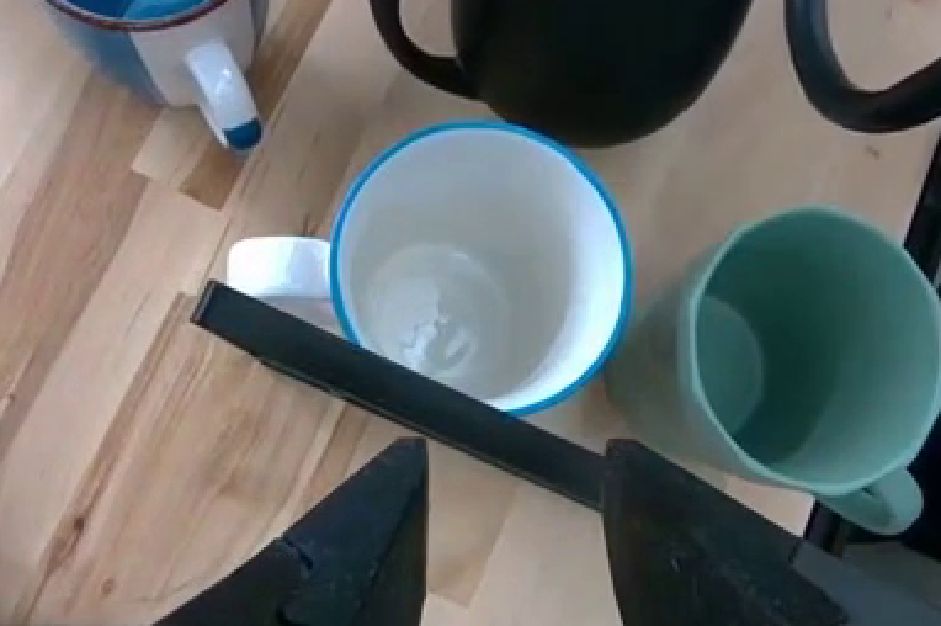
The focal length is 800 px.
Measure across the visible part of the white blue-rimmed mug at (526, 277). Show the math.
Physical span ~ 8.5 cm
Edges: (348, 189), (624, 326)
Span in the image = sqrt((624 - 348)**2 + (326 - 189)**2) = 308 px
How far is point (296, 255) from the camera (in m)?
0.23
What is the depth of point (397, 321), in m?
0.33
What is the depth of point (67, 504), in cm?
33.6
